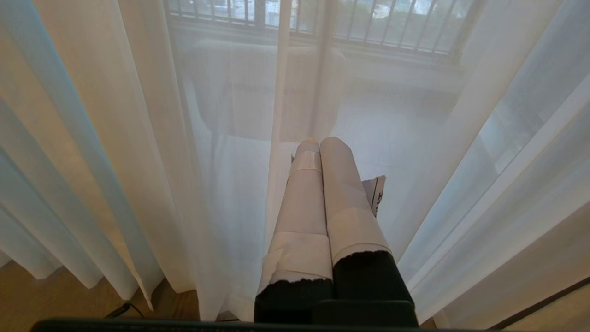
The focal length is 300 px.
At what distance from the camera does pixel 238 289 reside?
0.99m

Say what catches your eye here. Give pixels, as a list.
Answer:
- balcony chair (258, 92)
- dark cable (120, 310)
- dark barred railing (323, 19)
